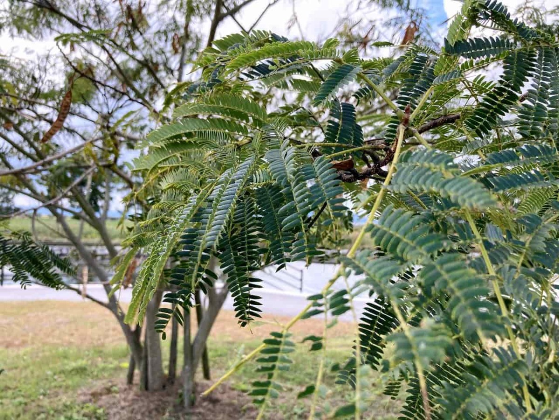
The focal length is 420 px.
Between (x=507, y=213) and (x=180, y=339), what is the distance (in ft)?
10.9

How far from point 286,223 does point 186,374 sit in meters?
2.07

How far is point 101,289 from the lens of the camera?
18.4 feet

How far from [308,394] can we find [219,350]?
3.15 meters

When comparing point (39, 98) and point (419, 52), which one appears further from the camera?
point (39, 98)

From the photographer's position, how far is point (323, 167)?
0.38 meters

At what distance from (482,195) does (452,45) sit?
0.30 m

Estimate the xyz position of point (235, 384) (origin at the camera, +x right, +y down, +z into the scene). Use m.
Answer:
(-0.28, 1.08, 2.62)

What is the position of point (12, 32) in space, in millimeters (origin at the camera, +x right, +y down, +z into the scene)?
(-1419, -941, 2238)

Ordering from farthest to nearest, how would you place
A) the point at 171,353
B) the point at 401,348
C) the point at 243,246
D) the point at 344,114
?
the point at 171,353, the point at 344,114, the point at 243,246, the point at 401,348

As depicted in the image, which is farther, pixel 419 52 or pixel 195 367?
pixel 195 367

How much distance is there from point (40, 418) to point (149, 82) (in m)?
1.86

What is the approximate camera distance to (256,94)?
3.36 feet

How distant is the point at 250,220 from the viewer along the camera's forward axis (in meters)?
0.45

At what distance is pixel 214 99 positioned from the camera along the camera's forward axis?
1.62 ft

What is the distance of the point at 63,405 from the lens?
2303 mm

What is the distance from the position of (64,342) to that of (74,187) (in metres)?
2.06

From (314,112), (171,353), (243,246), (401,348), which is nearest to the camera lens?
(401,348)

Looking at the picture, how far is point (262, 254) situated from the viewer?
559mm

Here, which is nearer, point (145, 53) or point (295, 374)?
point (145, 53)

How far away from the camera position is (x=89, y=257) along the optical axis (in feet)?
6.92

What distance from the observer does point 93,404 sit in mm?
2326

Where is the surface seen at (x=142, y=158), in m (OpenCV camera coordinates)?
(-0.19, -0.07, 0.58)
